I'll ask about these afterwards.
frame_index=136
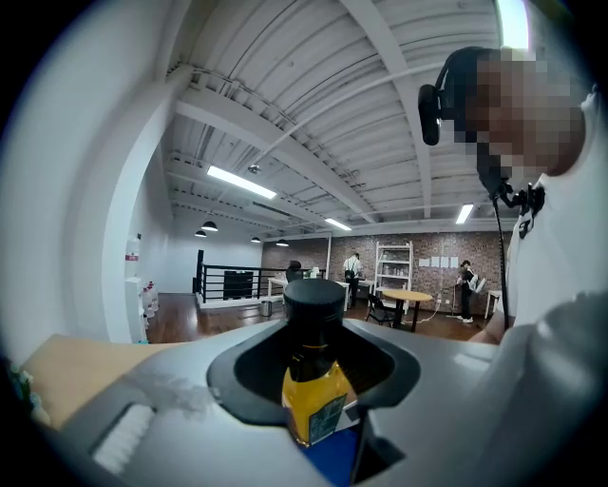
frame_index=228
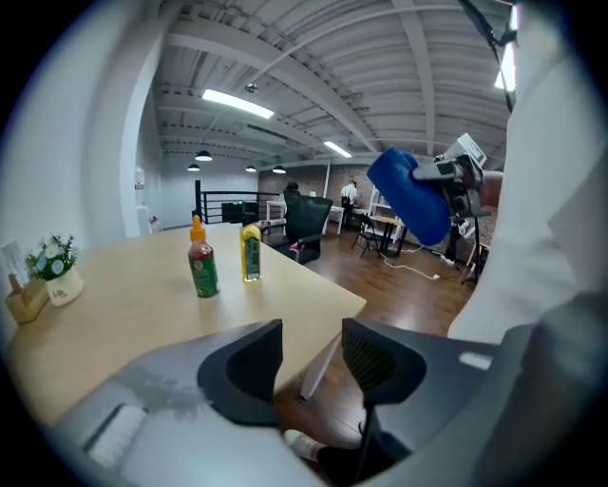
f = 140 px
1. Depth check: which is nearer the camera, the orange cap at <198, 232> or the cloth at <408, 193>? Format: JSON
{"value": "cloth"}
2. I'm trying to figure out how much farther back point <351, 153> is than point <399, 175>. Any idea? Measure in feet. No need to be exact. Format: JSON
{"value_ft": 12}
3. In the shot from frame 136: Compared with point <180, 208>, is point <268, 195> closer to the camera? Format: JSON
{"value": true}
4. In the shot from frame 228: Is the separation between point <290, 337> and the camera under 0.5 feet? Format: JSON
{"value": false}
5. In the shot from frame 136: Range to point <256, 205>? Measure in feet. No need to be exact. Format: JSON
{"value_ft": 12}
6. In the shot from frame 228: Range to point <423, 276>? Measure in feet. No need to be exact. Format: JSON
{"value_ft": 7}
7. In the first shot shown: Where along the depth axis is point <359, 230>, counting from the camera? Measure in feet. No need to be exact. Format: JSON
{"value_ft": 16}
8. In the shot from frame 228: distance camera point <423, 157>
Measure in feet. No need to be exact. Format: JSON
{"value_ft": 9}
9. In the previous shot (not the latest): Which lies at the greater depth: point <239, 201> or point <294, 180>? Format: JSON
{"value": "point <239, 201>"}
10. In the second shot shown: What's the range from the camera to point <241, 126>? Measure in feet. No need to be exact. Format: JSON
{"value_ft": 10}
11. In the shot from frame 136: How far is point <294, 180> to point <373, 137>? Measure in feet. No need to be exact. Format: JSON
{"value_ft": 6}
